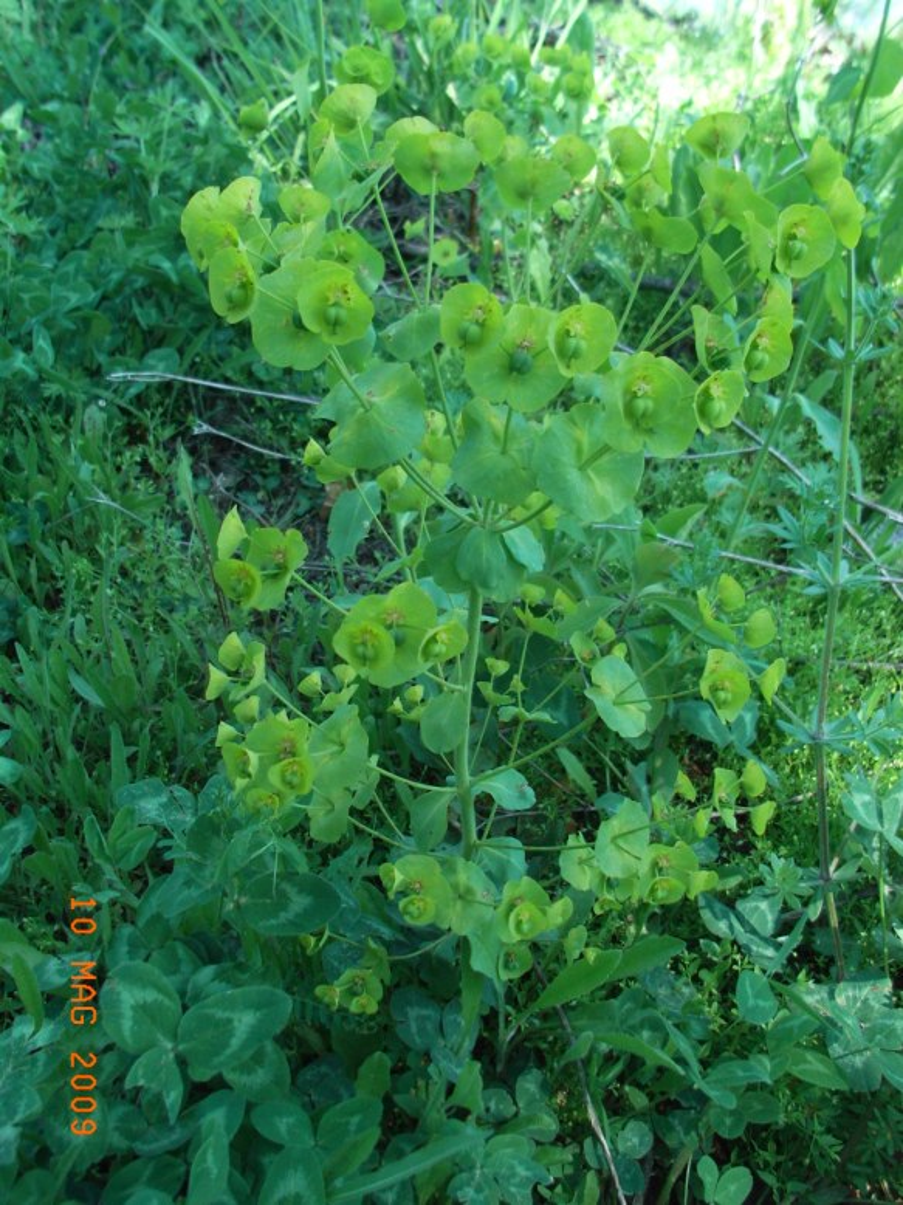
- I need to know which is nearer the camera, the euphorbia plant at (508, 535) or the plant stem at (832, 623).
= euphorbia plant
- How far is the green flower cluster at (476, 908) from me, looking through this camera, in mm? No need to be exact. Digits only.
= 637
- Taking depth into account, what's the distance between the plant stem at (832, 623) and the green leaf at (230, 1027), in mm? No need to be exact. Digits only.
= 324
